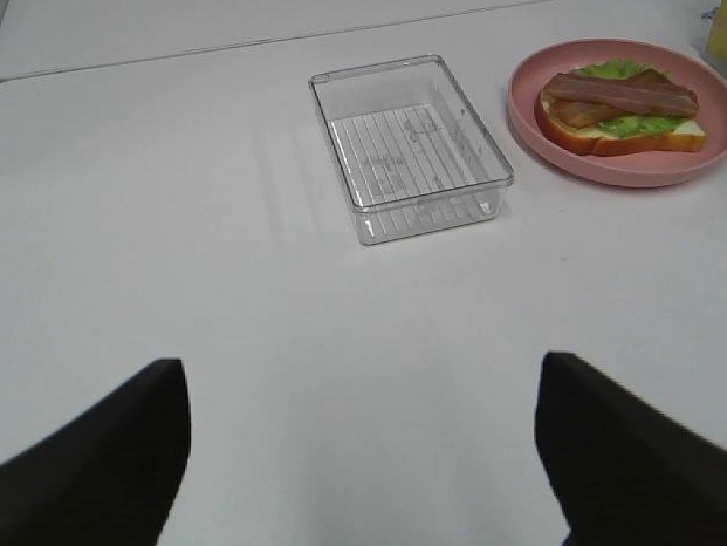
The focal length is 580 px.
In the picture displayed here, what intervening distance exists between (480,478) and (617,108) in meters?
0.366

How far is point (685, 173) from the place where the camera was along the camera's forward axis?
0.488 metres

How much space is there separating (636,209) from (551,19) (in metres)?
0.325

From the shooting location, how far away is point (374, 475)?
0.360 metres

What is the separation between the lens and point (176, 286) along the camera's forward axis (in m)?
0.454

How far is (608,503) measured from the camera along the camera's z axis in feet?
0.312

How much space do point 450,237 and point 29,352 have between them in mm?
329

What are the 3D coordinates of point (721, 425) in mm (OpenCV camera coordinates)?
(226, 96, 374)

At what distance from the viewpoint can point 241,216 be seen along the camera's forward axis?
19.71 inches

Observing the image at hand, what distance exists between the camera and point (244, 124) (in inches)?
22.89

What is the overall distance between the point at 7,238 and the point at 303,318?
26.9 cm

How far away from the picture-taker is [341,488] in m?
0.355

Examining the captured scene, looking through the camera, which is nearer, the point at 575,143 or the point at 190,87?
the point at 575,143

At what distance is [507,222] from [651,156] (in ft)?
0.522

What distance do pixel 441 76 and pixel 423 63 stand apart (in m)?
0.025

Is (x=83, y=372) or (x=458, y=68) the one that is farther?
(x=458, y=68)

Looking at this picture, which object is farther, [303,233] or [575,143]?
[575,143]

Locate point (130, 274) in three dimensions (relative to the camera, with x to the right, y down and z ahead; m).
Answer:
(-0.185, 0.001, 0.462)

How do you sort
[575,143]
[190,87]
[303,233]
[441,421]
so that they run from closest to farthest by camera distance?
[441,421]
[303,233]
[575,143]
[190,87]

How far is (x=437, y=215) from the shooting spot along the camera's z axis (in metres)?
0.473

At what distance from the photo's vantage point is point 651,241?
1.551 ft

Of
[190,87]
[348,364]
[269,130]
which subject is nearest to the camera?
[348,364]

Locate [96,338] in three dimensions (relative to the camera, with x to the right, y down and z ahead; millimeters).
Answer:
(-194, 47, 425)
